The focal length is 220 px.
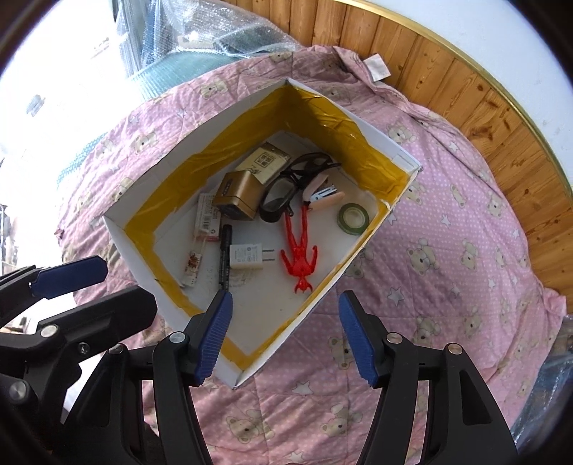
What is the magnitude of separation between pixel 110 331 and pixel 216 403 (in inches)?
10.21

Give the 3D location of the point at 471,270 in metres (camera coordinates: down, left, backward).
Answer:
(0.062, -0.348, -0.297)

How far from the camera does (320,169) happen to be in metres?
0.314

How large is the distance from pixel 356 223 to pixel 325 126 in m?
0.148

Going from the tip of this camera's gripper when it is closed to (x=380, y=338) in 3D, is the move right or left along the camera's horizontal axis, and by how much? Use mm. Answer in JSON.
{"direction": "right", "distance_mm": 38}

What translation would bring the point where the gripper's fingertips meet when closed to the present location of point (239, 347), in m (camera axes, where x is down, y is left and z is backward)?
(0.102, 0.057, -0.119)

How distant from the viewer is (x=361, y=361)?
0.251 feet

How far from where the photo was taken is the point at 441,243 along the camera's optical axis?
31.2 centimetres

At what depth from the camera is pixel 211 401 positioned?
8.87 inches

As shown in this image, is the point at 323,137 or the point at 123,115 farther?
the point at 123,115

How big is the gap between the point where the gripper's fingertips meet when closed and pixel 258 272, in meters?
0.163

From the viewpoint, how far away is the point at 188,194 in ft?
0.953

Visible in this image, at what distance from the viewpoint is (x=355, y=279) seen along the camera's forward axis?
0.954ft

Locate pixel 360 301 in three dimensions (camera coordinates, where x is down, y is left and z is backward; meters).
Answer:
(0.089, -0.106, -0.281)

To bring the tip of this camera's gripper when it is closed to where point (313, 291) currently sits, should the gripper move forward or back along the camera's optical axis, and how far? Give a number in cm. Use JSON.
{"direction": "forward", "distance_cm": 14.7}

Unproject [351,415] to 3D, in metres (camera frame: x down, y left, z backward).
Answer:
(0.252, -0.096, -0.224)

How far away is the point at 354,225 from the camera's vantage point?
30.9cm

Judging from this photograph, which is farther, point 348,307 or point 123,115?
point 123,115

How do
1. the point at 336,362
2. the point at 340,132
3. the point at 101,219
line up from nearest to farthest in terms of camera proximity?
the point at 336,362
the point at 340,132
the point at 101,219

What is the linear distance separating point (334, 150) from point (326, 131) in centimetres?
3.6

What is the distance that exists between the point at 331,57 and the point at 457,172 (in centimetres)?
39.0

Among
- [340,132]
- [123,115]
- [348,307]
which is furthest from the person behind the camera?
[123,115]

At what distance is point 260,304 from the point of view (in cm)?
27.4

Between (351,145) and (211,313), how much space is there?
11.06 inches

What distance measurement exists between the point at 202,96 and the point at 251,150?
19.4 centimetres

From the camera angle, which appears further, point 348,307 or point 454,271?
point 454,271

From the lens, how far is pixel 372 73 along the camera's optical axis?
1.204ft
